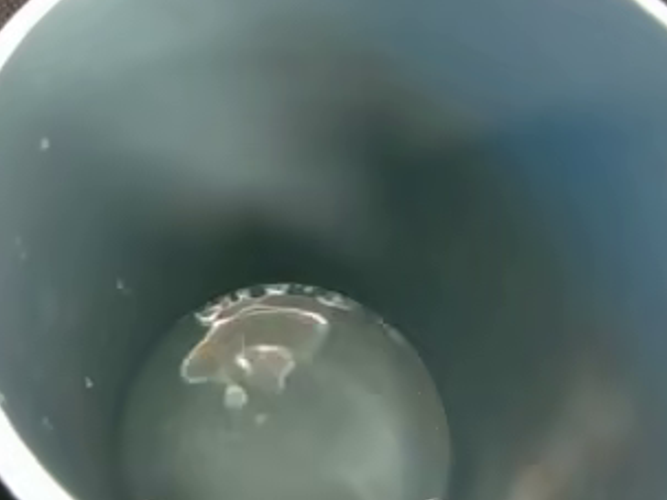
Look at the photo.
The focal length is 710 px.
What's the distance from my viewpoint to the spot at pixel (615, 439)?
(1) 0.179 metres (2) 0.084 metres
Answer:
(2) 0.084 metres
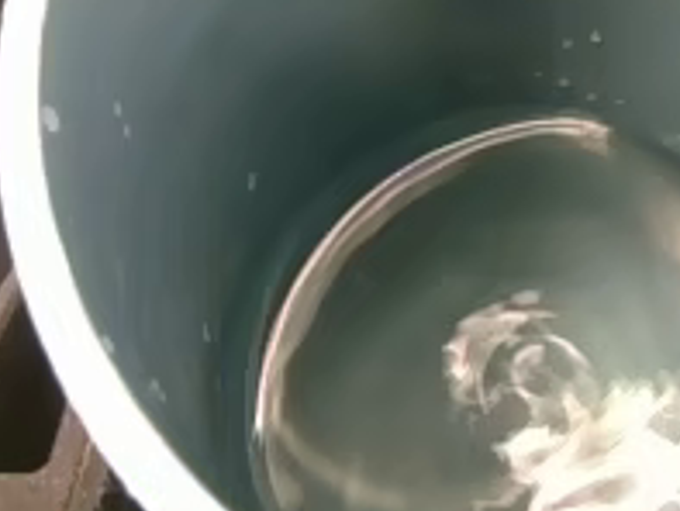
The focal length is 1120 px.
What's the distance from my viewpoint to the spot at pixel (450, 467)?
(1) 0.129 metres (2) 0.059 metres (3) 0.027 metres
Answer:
(1) 0.129 metres
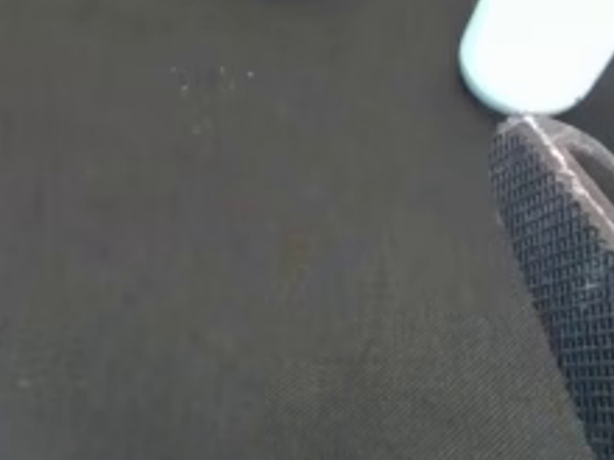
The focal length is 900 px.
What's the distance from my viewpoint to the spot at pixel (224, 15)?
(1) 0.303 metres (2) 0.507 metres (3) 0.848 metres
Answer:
(2) 0.507 metres
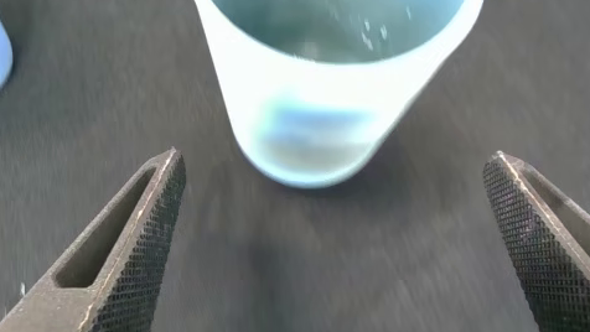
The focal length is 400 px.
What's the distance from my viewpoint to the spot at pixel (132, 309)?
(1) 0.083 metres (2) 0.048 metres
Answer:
(1) 0.083 metres
